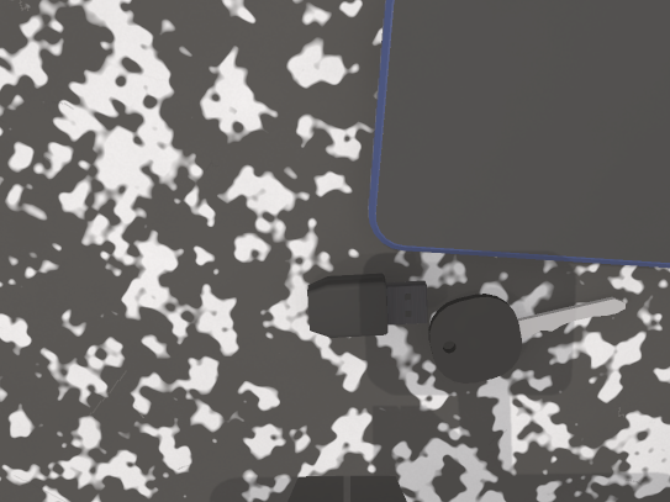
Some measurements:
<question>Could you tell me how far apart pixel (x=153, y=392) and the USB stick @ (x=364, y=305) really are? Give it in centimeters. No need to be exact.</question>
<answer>7</answer>
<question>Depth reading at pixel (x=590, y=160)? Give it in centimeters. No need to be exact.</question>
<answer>19</answer>
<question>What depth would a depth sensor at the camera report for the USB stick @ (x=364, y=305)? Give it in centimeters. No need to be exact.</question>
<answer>20</answer>
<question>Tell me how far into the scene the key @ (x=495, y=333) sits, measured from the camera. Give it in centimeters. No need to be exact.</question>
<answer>21</answer>
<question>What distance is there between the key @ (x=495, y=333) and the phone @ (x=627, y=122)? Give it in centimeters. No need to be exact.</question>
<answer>7</answer>
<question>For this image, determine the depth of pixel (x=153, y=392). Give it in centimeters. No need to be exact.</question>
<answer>22</answer>
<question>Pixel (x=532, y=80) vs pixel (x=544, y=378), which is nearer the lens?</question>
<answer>pixel (x=532, y=80)</answer>
